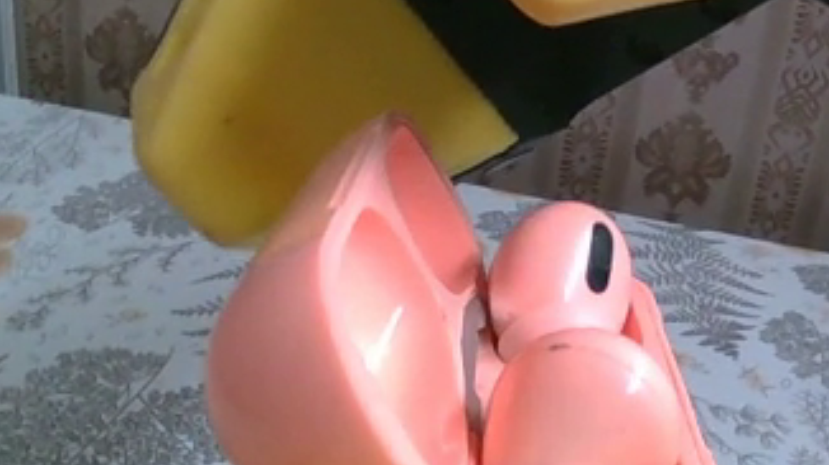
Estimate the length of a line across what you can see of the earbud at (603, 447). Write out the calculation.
Real size ≈ 1.4 cm
Opposite edges: (484, 447), (680, 447)
Size in pixels = 680 - 484 = 196 px
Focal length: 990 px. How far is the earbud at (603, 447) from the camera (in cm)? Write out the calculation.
Distance = focal length × real size / size in pixels = 990 × 1.4 / 196 = 7.1 cm
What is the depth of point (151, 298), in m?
0.488
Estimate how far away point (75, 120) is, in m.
0.671
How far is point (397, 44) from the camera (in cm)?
15.0
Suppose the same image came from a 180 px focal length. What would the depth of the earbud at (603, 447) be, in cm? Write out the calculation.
Distance = focal length × real size / size in pixels = 180 × 1.4 / 196 = 1.3 cm
